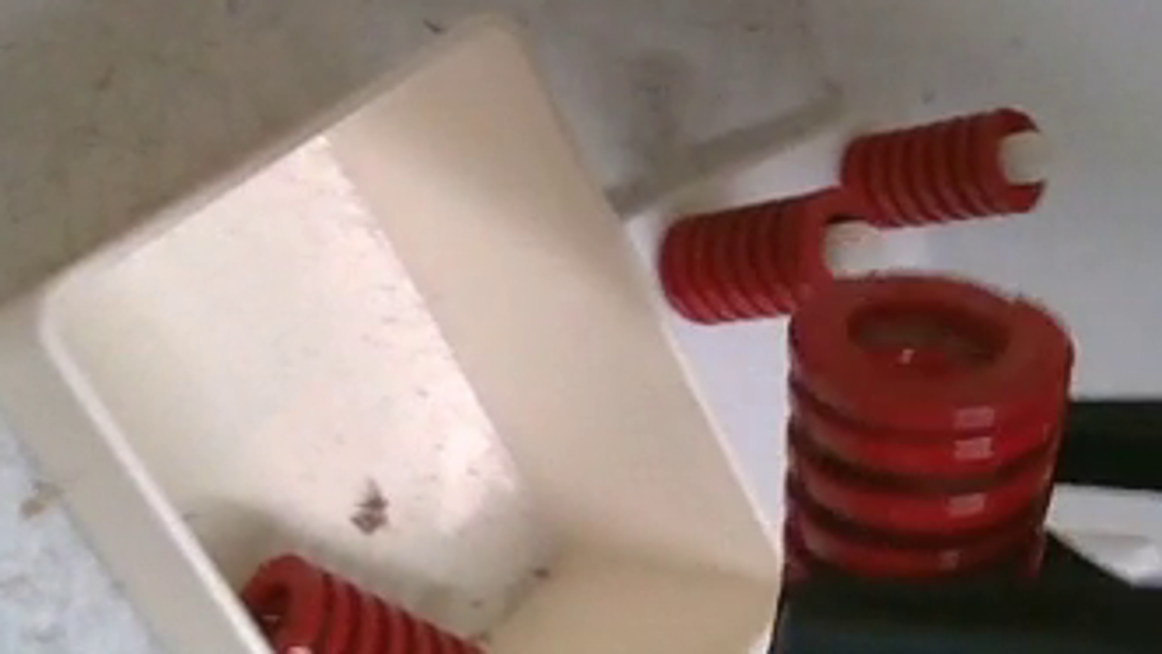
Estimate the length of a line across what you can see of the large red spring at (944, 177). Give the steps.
Physical span ≈ 2.7 cm
Opposite edges: (935, 124), (951, 217)
Span in pixels = √((951 - 935)² + (217 - 124)²) = 94 px
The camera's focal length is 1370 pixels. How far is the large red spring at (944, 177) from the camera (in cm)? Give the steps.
Depth = focal length · physical span / span in pixels = 1370 · 2.7 / 94 = 39.4 cm
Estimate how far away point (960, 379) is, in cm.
14.4
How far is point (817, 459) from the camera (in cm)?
15.1
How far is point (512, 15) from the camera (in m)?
0.351
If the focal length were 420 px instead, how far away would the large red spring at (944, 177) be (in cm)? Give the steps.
Depth = focal length · physical span / span in pixels = 420 · 2.7 / 94 = 12.1 cm
